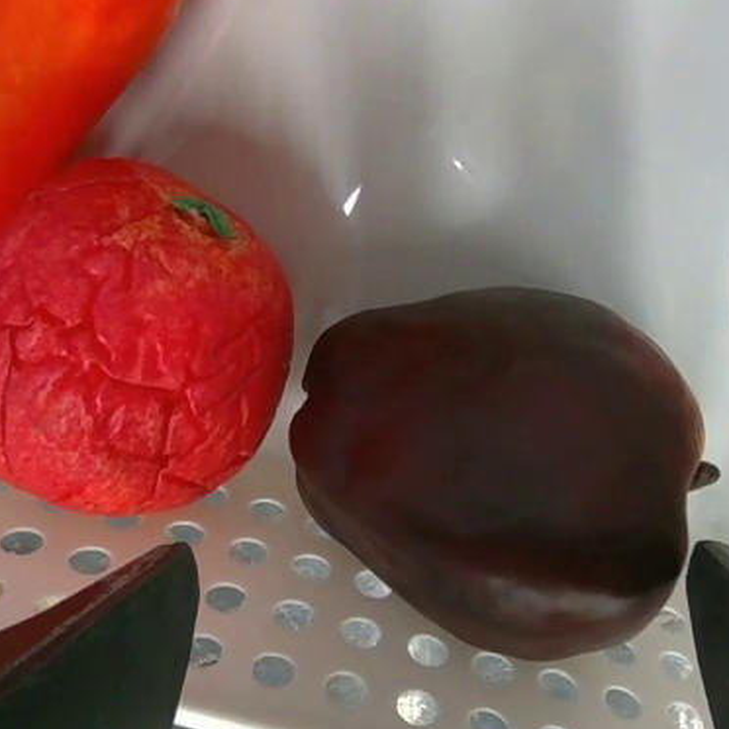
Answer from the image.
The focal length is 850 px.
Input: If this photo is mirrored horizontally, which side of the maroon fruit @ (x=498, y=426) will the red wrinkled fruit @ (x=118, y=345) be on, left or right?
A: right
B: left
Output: A
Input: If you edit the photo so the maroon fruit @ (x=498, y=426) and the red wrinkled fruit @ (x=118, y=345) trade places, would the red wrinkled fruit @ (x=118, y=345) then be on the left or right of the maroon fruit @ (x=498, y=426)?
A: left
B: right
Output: B
